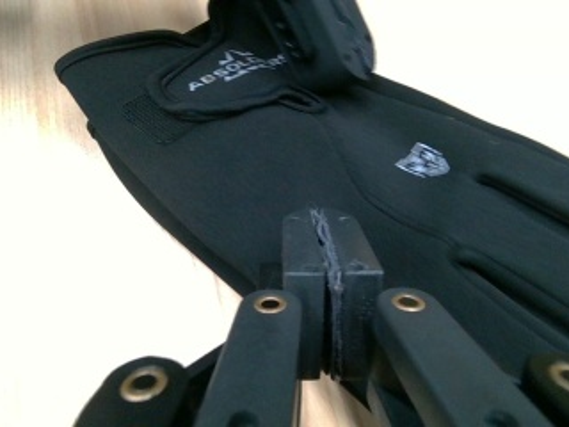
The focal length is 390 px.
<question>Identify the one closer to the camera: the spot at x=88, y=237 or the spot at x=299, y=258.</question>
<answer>The spot at x=299, y=258.</answer>
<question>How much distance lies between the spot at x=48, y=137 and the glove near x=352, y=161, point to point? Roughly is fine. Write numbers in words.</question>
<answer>Thirteen centimetres.</answer>
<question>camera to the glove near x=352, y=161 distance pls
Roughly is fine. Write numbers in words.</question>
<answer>Fourteen centimetres.</answer>
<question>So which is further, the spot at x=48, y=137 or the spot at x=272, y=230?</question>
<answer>The spot at x=48, y=137.</answer>
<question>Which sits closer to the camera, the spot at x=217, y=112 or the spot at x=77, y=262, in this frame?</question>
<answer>The spot at x=77, y=262.</answer>
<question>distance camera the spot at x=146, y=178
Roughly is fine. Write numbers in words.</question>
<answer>Fourteen centimetres.</answer>
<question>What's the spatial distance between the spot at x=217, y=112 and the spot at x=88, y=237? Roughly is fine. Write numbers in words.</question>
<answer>Seven centimetres.</answer>
